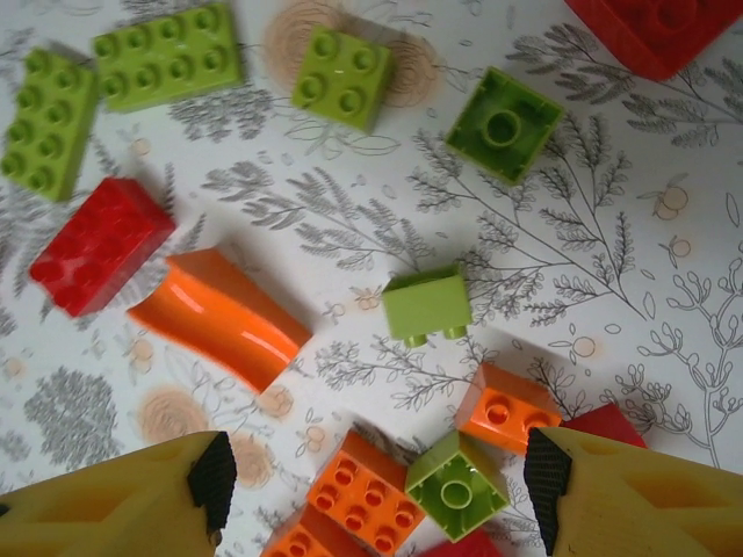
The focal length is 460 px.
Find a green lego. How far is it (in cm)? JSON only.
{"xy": [504, 127], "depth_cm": 16.7}
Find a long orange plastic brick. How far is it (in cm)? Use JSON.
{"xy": [504, 405], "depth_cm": 17.1}
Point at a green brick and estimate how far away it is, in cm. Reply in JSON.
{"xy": [177, 57], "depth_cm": 19.1}
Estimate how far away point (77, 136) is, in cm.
20.7
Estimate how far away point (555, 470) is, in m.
0.081
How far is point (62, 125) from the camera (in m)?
0.205
